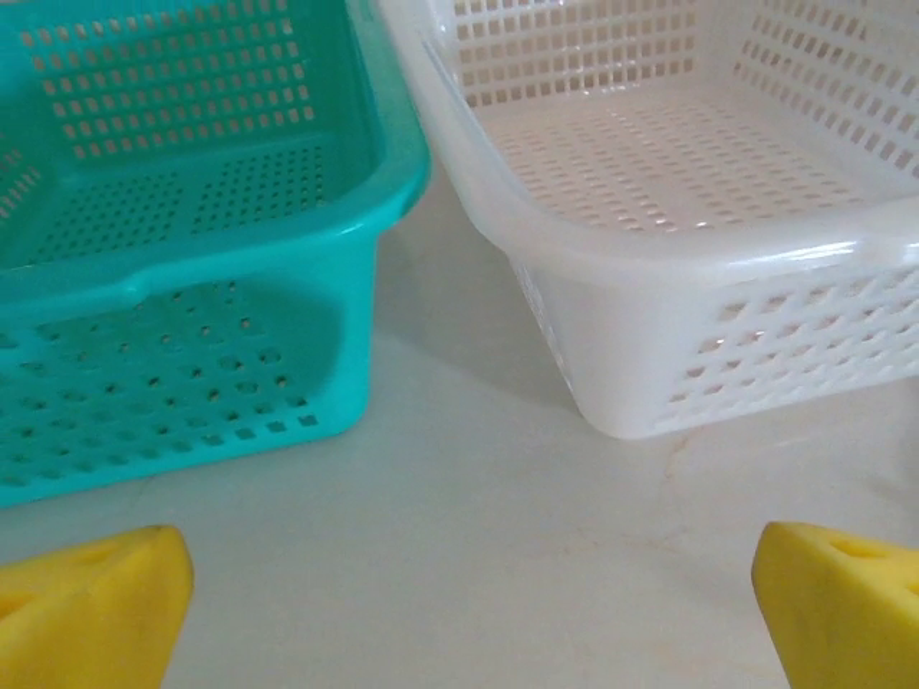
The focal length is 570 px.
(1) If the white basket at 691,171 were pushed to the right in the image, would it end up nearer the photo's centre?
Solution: no
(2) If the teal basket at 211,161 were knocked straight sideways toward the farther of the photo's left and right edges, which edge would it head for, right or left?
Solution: right
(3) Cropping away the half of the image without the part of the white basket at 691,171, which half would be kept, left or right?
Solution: right
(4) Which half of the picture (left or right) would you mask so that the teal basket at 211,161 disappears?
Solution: left
